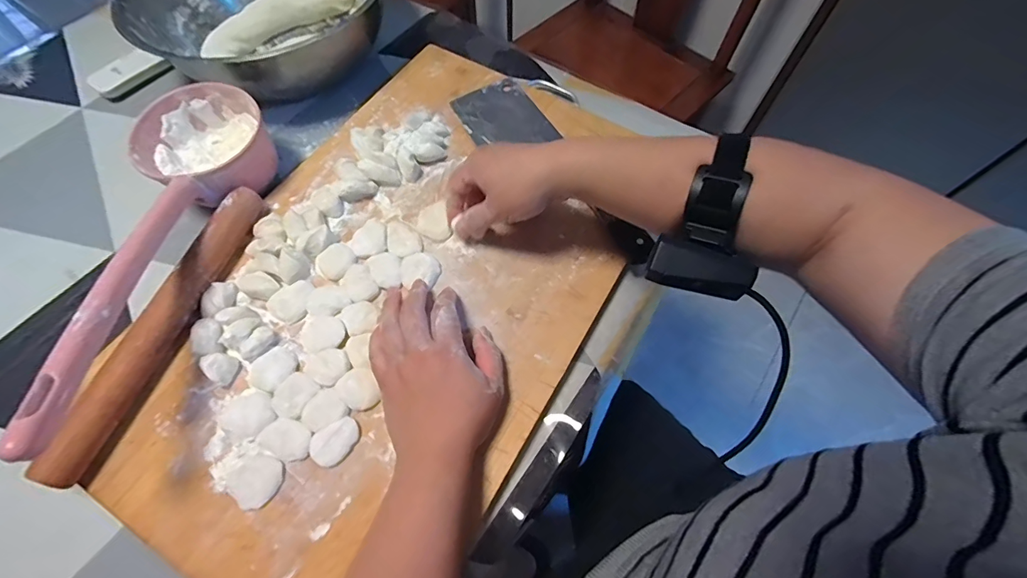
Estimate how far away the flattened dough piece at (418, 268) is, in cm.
41.4
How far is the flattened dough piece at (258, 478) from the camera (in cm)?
33.4
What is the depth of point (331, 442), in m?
0.341
